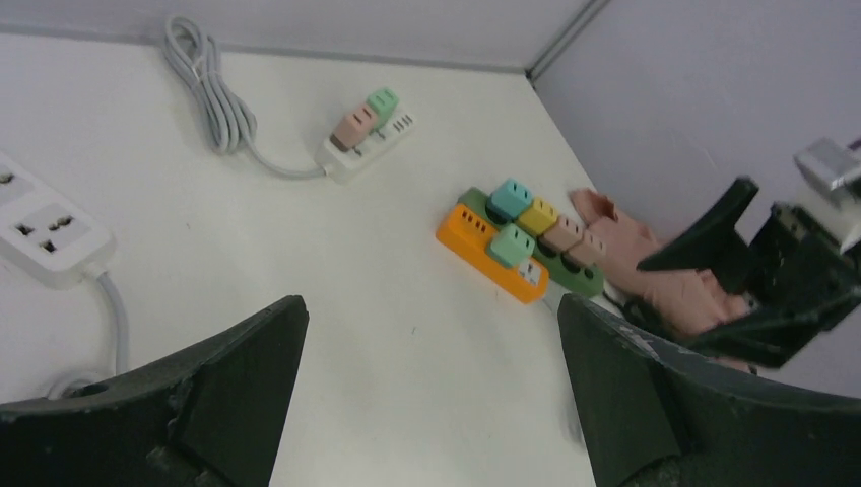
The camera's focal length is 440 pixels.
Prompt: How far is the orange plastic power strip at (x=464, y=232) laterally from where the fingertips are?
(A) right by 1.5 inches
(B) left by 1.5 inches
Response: A

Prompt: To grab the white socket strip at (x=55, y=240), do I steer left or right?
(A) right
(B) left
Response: B

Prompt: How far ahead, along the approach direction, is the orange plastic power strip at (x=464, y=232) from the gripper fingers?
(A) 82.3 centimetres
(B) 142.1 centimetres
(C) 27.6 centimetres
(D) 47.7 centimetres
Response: C

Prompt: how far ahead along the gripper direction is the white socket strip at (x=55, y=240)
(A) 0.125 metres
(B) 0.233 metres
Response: A

